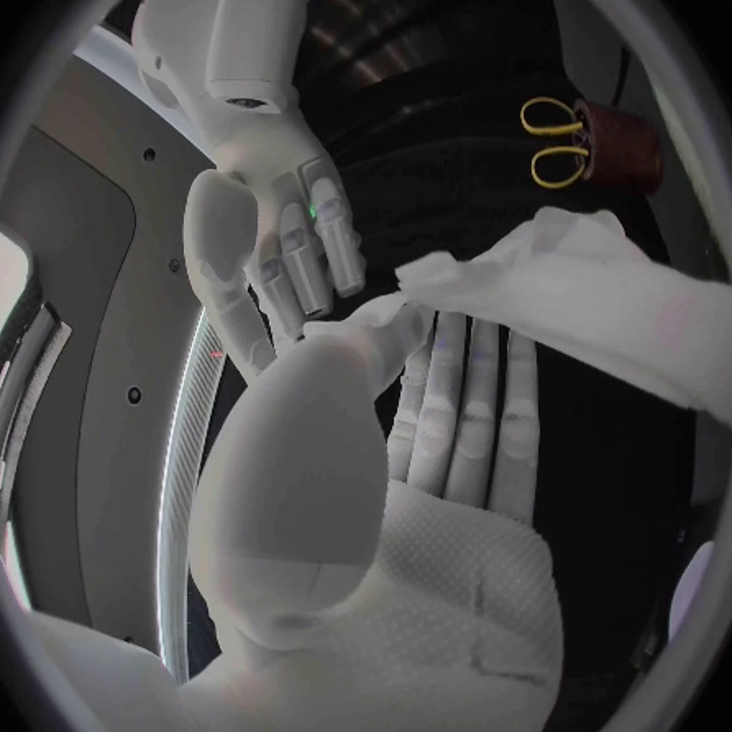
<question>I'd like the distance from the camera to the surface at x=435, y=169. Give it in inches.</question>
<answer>29.4 inches</answer>
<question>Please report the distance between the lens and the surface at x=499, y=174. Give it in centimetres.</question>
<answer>60.9 centimetres</answer>
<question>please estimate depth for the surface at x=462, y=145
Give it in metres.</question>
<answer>0.719 metres</answer>
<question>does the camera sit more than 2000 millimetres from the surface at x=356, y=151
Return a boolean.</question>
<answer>false</answer>
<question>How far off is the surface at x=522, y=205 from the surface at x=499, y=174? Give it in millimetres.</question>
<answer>151 millimetres</answer>
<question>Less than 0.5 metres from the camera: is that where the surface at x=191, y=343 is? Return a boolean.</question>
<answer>false</answer>
